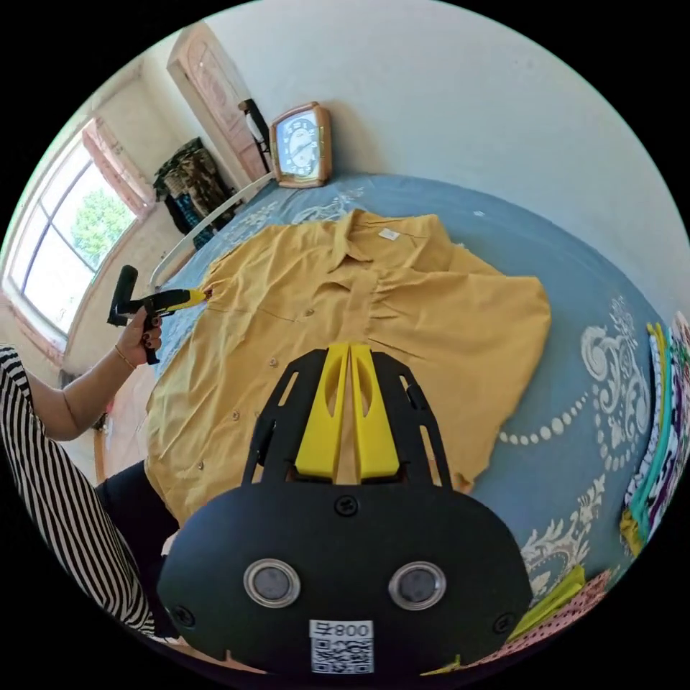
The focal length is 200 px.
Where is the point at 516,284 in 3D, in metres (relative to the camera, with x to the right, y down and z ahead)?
(0.236, -0.094, 0.212)

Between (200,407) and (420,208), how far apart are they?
0.647m

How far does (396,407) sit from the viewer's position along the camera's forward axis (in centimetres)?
7.9

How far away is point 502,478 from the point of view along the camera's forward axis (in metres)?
0.158

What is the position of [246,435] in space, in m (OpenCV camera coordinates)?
(-0.153, 0.126, 0.265)

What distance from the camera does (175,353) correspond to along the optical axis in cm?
41.1

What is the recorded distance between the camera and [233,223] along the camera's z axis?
0.743m

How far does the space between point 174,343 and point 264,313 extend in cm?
35.0

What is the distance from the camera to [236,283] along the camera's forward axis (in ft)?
1.449

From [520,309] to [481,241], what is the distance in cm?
18.5

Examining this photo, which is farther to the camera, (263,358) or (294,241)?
(294,241)

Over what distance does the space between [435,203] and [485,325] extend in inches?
14.62

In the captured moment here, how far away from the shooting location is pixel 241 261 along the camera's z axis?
498 millimetres

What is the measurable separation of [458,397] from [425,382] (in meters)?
0.041

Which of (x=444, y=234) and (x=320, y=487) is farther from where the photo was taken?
(x=444, y=234)

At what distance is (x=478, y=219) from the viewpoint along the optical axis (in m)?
0.329

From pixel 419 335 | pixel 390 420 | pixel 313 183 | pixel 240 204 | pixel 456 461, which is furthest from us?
pixel 240 204

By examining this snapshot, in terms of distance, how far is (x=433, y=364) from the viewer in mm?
232

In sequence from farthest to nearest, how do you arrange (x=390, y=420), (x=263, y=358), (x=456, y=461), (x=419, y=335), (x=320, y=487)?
(x=263, y=358)
(x=419, y=335)
(x=456, y=461)
(x=390, y=420)
(x=320, y=487)

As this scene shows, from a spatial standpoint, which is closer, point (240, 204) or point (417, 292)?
point (417, 292)

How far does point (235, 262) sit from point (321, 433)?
1.986ft

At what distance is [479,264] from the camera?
10.86 inches

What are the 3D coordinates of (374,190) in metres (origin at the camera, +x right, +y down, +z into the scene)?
(0.080, -0.487, 0.493)
